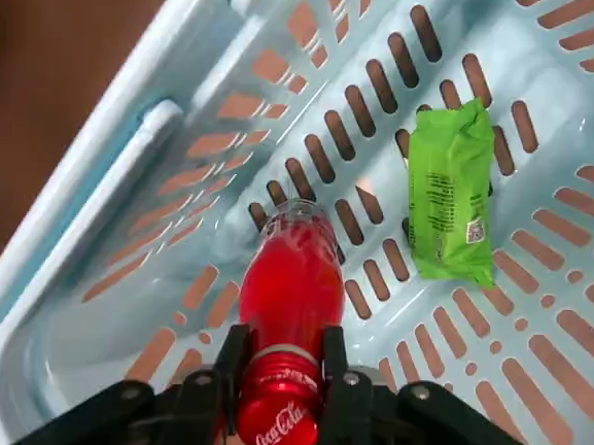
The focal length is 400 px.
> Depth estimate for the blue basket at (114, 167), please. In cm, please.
Approximately 11.2 cm.
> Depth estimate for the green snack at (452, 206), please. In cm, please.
Approximately 24.0 cm.
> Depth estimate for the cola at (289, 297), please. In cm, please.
Approximately 15.5 cm.
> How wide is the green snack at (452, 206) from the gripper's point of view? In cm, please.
About 5.0 cm, judging by the image.
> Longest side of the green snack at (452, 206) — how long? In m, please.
Roughly 0.114 m at its longest.
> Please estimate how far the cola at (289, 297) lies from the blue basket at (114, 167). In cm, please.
They're about 7.9 cm apart.
